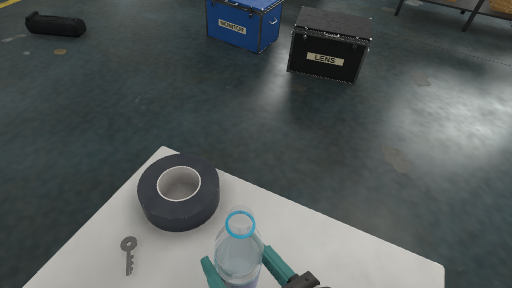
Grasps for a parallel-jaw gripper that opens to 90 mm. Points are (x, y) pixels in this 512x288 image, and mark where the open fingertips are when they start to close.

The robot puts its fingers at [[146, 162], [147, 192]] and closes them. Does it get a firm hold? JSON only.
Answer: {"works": false, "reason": "finger_hits_object"}

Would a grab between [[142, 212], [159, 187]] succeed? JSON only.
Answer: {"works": false, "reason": "too_narrow"}

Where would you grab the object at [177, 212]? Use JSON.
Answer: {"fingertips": [[134, 203], [167, 195]]}

